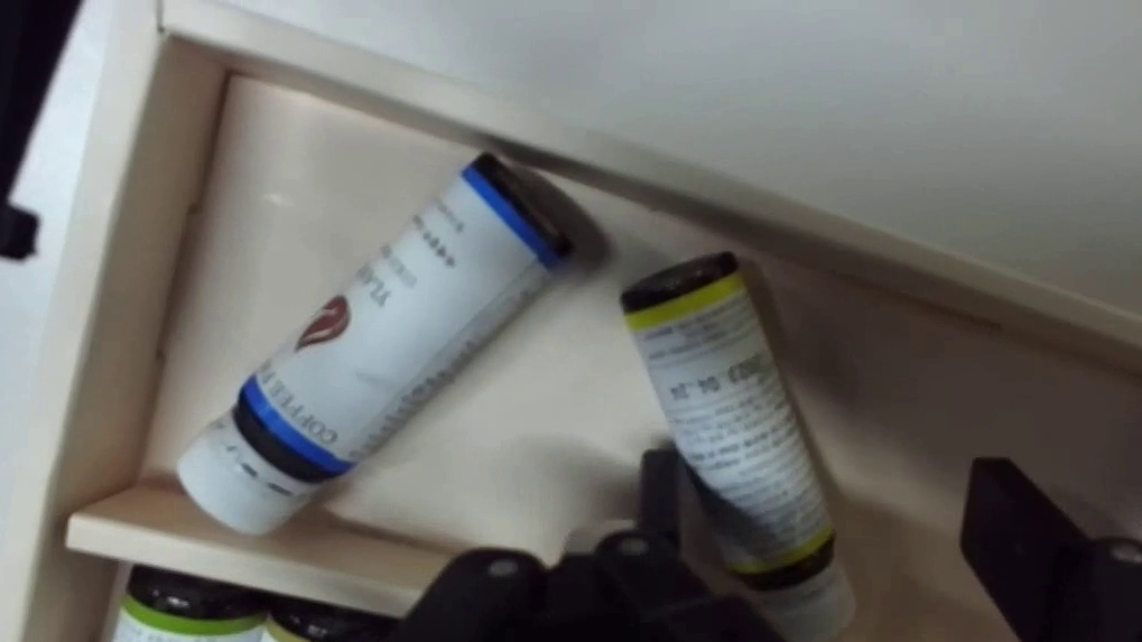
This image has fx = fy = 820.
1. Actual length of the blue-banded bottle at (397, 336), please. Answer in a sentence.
The real-world length of the blue-banded bottle at (397, 336) comes to approximately 8cm.
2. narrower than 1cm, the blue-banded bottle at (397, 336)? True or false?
False.
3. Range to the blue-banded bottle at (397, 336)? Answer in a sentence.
Seen from the camera, the blue-banded bottle at (397, 336) lies at a depth of 14cm.
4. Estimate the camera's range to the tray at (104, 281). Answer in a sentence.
The z-distance from the camera to the tray at (104, 281) is 13cm.
